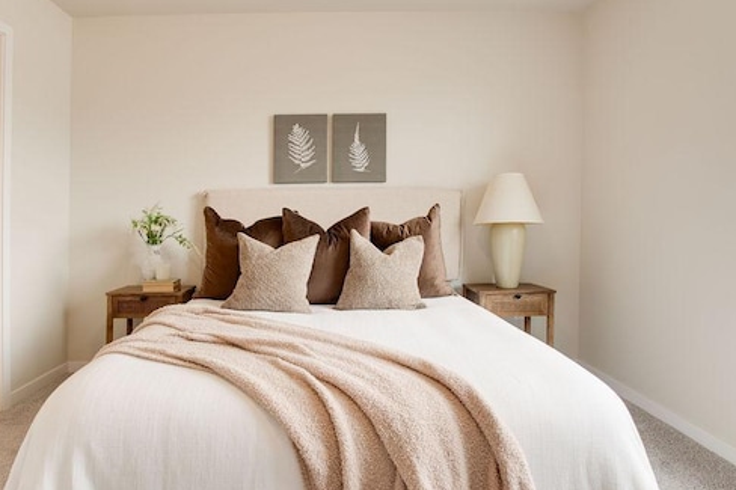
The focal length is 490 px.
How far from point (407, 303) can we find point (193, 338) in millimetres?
1239

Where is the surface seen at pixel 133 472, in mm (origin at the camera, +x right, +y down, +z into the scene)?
(-568, 551, 1158)

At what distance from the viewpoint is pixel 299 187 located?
3.52 meters

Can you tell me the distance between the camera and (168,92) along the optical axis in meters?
3.49

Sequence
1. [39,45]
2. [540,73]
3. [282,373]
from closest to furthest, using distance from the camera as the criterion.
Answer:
[282,373], [39,45], [540,73]

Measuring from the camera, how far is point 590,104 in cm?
362

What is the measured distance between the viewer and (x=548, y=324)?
330 centimetres

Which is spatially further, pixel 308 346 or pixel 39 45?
pixel 39 45

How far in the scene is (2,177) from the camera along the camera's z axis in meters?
2.73

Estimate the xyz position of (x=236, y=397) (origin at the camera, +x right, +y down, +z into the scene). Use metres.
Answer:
(-0.35, 0.40, 1.29)

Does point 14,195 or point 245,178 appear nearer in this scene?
point 14,195

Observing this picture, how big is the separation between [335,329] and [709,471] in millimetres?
1748

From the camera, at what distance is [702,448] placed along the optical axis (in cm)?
254

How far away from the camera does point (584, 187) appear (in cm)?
371

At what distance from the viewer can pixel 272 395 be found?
49.7 inches

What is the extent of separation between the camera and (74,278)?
3493 millimetres

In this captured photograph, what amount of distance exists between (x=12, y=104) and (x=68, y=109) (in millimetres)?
620

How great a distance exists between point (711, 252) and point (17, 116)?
3929mm

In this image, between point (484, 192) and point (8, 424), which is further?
point (484, 192)

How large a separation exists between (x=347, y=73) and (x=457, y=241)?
146cm

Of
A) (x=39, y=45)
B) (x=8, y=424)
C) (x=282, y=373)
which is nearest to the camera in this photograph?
(x=282, y=373)

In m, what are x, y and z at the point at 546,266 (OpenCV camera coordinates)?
(1.30, 0.15, 3.74)

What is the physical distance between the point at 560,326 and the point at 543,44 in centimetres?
206
